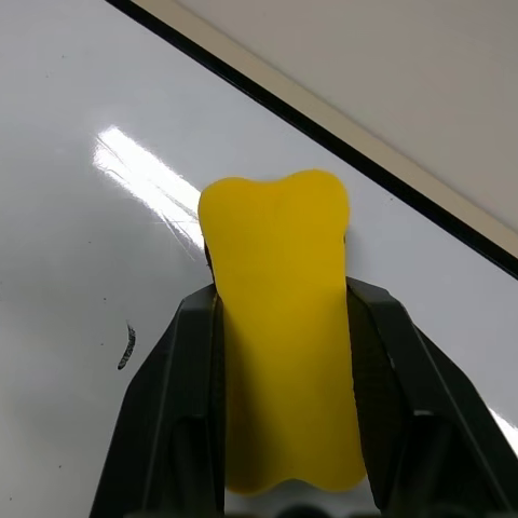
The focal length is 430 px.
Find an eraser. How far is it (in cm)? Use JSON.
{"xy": [284, 324], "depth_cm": 8.9}
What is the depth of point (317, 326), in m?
0.089
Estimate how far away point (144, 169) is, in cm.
12.7
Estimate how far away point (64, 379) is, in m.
0.116
